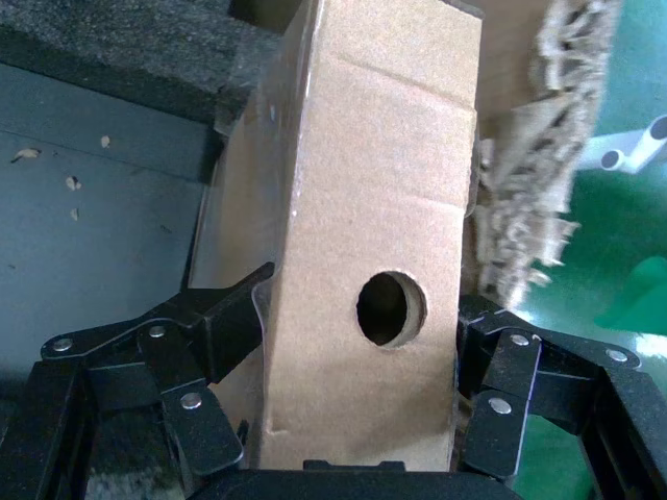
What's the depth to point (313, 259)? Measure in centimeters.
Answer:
I'd say 11.4 centimeters.
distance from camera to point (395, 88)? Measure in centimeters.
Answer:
Maybe 12.3 centimeters.
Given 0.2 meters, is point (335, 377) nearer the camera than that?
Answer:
Yes.
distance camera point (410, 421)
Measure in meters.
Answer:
The depth is 0.120 meters.
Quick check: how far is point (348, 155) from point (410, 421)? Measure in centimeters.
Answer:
Somewhere around 7.1 centimeters.
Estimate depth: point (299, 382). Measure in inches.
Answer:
About 4.4 inches.
